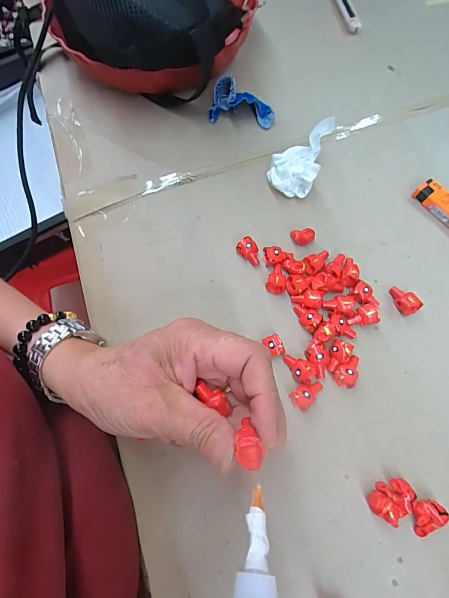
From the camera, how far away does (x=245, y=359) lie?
0.548ft

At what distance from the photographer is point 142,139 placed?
354 millimetres

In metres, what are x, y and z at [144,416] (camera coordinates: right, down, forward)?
(-0.041, 0.060, 0.168)

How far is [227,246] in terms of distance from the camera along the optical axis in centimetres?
30.3

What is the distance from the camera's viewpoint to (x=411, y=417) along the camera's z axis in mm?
249

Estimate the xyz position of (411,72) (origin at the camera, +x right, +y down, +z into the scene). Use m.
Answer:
(0.224, -0.271, 0.393)

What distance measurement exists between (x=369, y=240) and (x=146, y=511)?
287mm

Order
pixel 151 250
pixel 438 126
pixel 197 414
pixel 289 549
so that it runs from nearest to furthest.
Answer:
pixel 197 414 < pixel 289 549 < pixel 151 250 < pixel 438 126

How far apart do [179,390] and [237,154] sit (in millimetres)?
264

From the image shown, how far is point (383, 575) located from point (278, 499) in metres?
0.078

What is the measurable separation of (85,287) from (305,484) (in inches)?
9.64

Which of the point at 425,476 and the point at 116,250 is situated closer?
the point at 425,476

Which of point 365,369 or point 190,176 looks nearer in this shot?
point 365,369

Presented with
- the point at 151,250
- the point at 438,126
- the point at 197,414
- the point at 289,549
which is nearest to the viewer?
the point at 197,414

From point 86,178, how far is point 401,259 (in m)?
0.320

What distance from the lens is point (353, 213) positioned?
31.3 centimetres

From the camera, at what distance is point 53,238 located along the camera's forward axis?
0.571 m

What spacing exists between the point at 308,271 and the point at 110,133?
266 millimetres

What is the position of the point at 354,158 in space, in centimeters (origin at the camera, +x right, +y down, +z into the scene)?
(13.3, -14.4, 33.7)

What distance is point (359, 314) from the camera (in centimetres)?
26.8

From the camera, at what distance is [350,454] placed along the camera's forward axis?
0.241m

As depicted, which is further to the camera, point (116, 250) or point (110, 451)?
point (116, 250)

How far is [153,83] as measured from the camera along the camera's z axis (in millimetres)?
354
